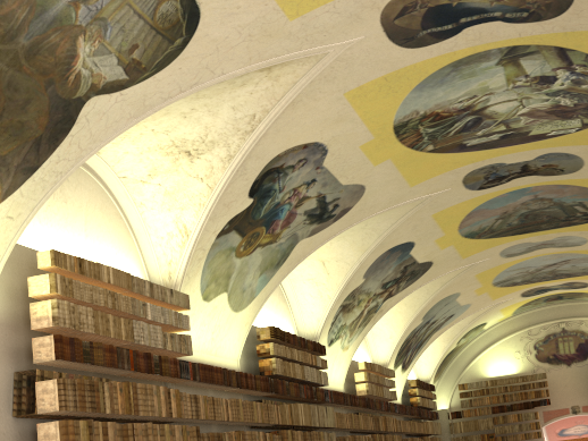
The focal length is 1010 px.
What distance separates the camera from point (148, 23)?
35.4 ft

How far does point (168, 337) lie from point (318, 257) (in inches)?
315

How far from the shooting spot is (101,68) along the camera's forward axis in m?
10.9

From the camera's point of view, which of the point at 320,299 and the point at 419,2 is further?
the point at 320,299

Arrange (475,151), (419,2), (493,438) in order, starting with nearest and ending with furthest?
(419,2) < (475,151) < (493,438)

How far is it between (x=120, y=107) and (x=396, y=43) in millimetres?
3926

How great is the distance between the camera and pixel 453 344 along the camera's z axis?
37.1 meters

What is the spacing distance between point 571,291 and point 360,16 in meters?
25.7

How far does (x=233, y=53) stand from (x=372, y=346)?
62.5 ft

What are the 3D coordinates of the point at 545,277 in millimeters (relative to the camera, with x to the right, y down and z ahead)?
(8224, 1838, 32487)

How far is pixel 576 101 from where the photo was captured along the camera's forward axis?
53.6 ft

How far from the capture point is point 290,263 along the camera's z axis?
61.9ft

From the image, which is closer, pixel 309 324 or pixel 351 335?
pixel 309 324

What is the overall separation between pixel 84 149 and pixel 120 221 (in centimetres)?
338

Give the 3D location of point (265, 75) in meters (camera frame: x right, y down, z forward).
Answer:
(-0.36, -1.86, 13.25)

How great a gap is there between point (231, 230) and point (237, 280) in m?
1.58

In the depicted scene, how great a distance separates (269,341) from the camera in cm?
1926

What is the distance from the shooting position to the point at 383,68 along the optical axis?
46.3 feet

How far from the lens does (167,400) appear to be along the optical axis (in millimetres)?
13674

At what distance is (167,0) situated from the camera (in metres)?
10.6

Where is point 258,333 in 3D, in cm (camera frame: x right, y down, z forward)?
(-67, 213, 1890)

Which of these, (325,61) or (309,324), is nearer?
(325,61)

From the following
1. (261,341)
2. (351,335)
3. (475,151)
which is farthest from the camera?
(351,335)
